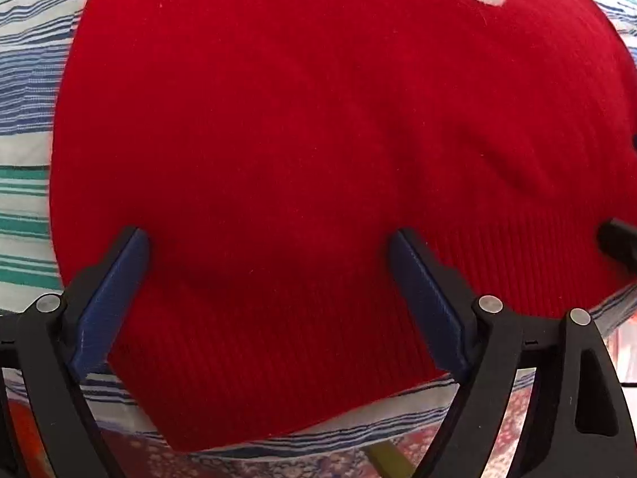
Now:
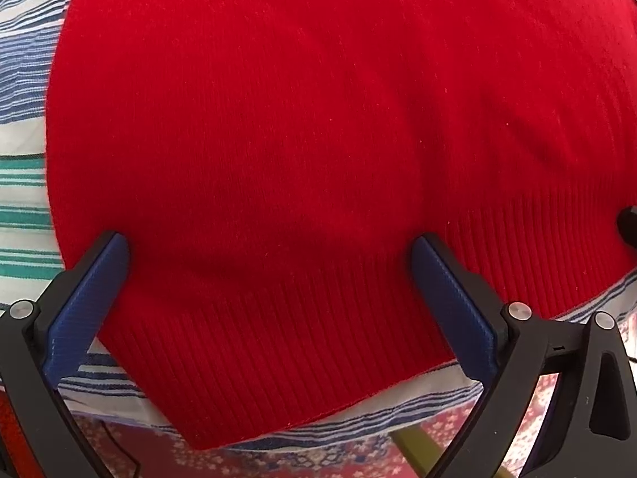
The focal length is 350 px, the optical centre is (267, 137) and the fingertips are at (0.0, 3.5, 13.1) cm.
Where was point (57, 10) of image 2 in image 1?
[64, 29]
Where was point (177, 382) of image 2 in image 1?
[166, 388]
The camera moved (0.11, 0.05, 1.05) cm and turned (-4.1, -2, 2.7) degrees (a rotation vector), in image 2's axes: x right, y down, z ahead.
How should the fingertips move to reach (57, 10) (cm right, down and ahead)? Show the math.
Same point in image 1: (64, 29)
Lens distortion: too large to triangulate
Depth by eye: about 14.6 cm
Right of the camera: about -10.7 cm
Down from the camera: about -6.4 cm
Offset = (right, down, depth) - fingertips = (-10.7, -6.4, 14.6) - (0.0, 3.5, 13.1) = (-10.7, -9.9, 1.5) cm
Between the fingers? no
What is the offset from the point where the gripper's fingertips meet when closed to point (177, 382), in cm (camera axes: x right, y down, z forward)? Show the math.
Same point in image 1: (166, 388)
Lens distortion: too large to triangulate
Depth by eye: about 8.0 cm
Right of the camera: about -2.6 cm
Down from the camera: about 7.0 cm
Offset = (right, down, depth) - fingertips = (-2.6, 7.0, 8.0) - (0.0, 3.5, 13.1) = (-2.6, 3.5, -5.1) cm
Between the fingers? no
